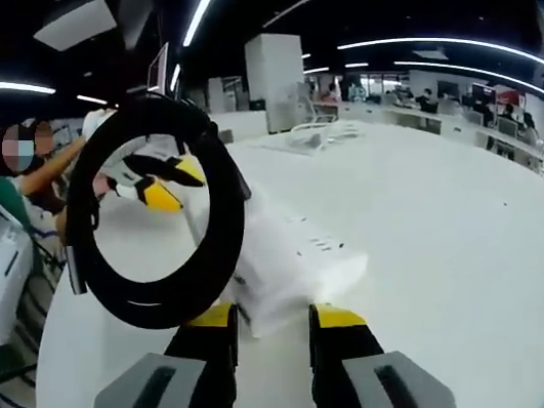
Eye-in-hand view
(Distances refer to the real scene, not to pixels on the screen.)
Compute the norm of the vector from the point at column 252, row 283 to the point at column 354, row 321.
approximately 0.06 m

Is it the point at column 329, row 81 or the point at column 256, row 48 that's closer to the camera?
the point at column 256, row 48

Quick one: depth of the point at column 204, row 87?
approximately 4.51 m

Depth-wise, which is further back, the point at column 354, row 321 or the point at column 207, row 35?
the point at column 207, row 35

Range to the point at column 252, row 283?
approximately 0.12 m

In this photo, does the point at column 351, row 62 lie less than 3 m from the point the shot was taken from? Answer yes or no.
no

